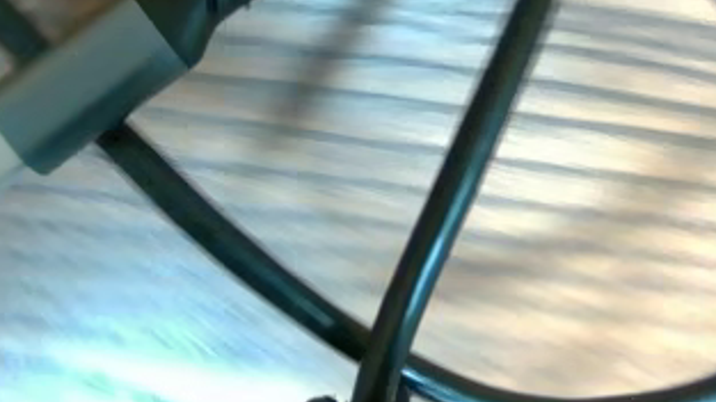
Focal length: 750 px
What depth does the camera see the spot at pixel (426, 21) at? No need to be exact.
13 cm, roughly.
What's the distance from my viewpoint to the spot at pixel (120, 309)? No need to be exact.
13 cm, roughly.
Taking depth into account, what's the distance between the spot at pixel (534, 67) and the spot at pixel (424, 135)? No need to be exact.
2 cm or so.
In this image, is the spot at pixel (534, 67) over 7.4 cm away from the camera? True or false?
True
